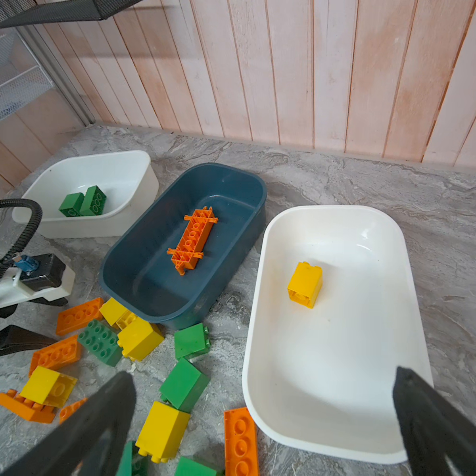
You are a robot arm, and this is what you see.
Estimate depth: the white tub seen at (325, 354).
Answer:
30.8 centimeters
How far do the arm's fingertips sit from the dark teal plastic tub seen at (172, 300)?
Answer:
32.1 centimeters
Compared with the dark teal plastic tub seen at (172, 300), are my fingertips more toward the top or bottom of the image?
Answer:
bottom
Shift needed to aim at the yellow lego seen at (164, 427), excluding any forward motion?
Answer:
left 9.5 centimeters; down 19.8 centimeters
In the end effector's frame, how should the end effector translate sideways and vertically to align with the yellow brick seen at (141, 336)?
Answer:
left 14.6 centimeters; down 17.0 centimeters
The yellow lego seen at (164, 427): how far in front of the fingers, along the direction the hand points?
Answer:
9.7 centimeters
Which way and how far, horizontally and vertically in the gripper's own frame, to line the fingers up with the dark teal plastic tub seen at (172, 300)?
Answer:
left 12.4 centimeters; down 16.8 centimeters
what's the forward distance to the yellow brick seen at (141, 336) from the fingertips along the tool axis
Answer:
18.2 centimeters
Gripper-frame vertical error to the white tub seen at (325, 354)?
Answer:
down 16.9 centimeters
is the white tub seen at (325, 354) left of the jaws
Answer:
no
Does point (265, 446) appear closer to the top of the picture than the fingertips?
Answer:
no
